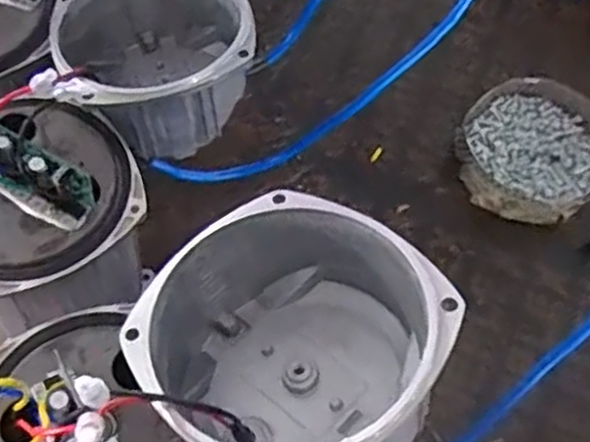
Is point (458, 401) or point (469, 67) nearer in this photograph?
point (458, 401)

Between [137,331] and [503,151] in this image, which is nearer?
[137,331]

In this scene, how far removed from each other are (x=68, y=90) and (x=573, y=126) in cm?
53.1

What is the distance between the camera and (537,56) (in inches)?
32.41

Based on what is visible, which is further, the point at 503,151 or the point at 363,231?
the point at 503,151

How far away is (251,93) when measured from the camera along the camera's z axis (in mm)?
765

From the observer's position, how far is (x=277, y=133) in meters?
0.758

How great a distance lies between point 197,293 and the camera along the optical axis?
14.95 inches

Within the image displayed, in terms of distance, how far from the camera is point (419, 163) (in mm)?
745

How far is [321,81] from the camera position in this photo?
2.559 ft

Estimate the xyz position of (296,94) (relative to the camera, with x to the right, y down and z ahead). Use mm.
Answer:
(1, -133, 771)

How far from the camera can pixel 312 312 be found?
40.6 centimetres

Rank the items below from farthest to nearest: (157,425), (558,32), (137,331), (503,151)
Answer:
(558,32)
(503,151)
(157,425)
(137,331)

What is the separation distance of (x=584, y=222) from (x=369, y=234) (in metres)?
0.424

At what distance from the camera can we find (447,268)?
0.705 metres

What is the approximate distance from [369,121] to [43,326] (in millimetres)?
448

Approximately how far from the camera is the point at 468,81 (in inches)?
31.04

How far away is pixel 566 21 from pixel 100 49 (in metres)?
0.551

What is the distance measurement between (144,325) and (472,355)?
412 millimetres

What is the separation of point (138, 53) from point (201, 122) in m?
0.118

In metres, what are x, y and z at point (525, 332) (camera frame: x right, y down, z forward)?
(0.199, 0.098, 0.663)

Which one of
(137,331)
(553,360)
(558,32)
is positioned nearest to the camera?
(137,331)

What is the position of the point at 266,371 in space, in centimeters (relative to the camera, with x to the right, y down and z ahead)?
(-1.5, 7.8, 38.0)
